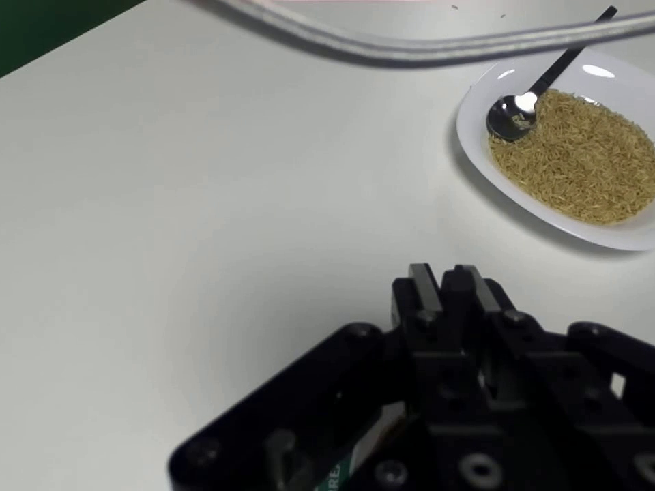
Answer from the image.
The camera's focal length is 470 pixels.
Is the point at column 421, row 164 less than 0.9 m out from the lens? Yes
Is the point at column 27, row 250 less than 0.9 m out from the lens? Yes
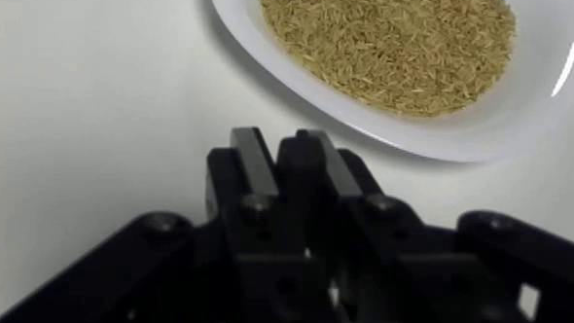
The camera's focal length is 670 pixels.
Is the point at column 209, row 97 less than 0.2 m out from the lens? No
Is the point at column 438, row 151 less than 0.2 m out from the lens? No
